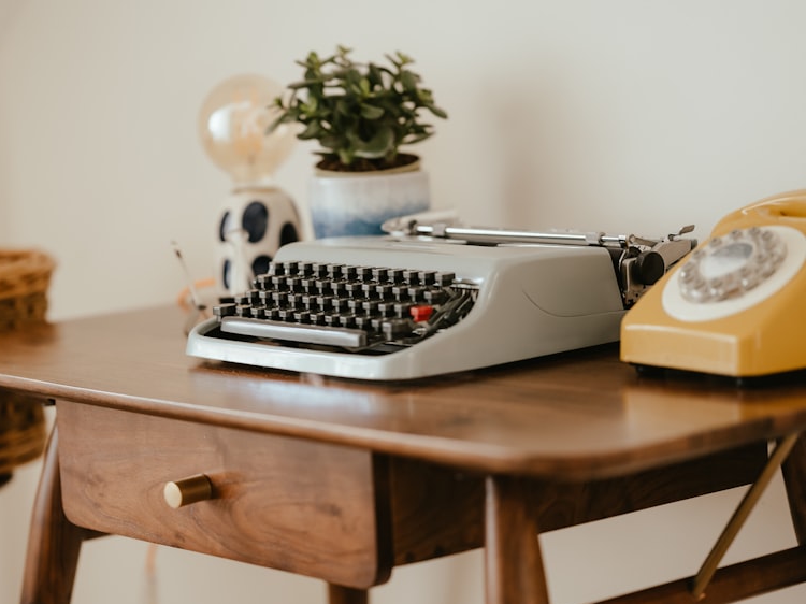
Please compare the desk drawer located at (244,499) and the blue and white planter located at (364,200) and say which is nearer to the camera. The desk drawer.
For this image, determine the depth of the typewriter located at (432,299). Measure in m. Approximately 1.82 m.
How far apart, point to point, are the spot at pixel (567,60) and the desk drawer located at (244,499)? Measure in m. Approximately 0.70 m.
is the typewriter keyboard located at (347,306) behind the spot at pixel (567,60) depth-wise
Reply YES or NO. NO.
Estimate how far from the lens the spot at pixel (598,311) is. Measure in m. Approximately 1.89 m.
Depth reading at the spot at pixel (335,374)? Measure in m. Approximately 1.79 m.
Along the viewing direction, how far away is the spot at pixel (385,299)? Measure in m. Approximately 1.86 m.
